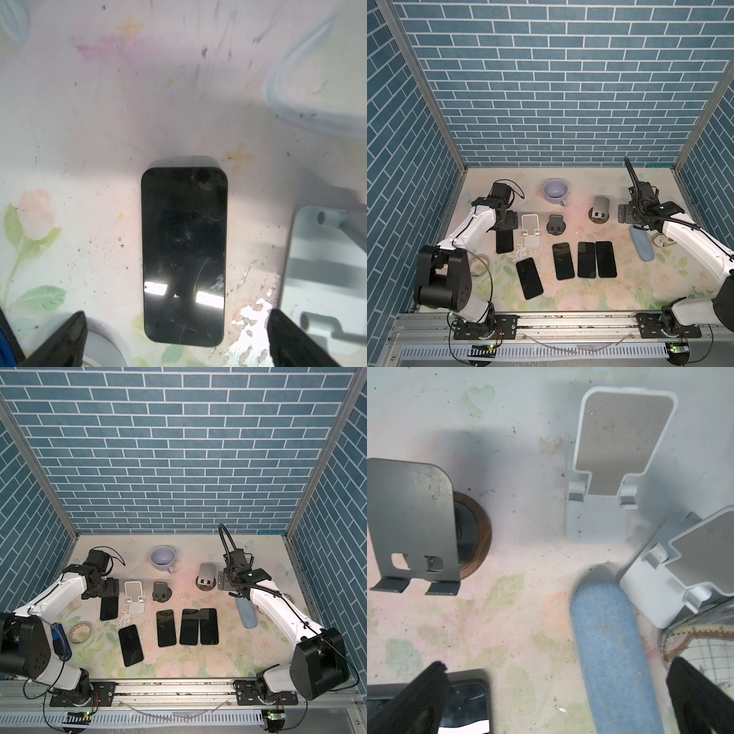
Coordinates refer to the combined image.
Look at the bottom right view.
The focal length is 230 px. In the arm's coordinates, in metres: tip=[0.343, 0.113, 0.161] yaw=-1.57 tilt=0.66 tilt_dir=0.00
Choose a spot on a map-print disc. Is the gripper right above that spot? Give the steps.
Map-print disc: at (733, 637)
Where the gripper would land: (551, 620)
Offset right in the picture ≈ 0.167 m
Offset up in the picture ≈ -0.010 m
Picture right, in the arm's axes = (cos(yaw), sin(yaw)) = (cos(-1.57), sin(-1.57)) = (0.001, -1.000)
Picture up, in the arm's axes = (-sin(yaw), cos(yaw)) = (1.000, 0.001)
Move = offset right × picture right + offset up × picture up = 0.167 × (0.001, -1.000) + (-0.010) × (1.000, 0.001) = (-0.010, -0.167) m
Goal = tip + move = (0.343, 0.113) + (-0.010, -0.167) = (0.333, -0.054) m
Distance to move = √((-0.010)² + (-0.167)²) = 0.167 m
Lined up (within 0.02 m)? 0.167 ≥ 0.02, so no
